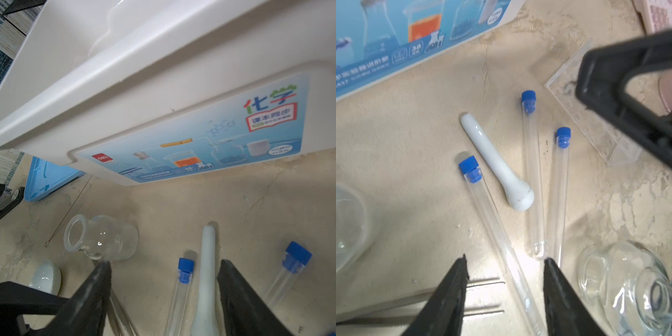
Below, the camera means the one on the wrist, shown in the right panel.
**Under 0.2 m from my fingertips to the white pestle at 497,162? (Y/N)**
Y

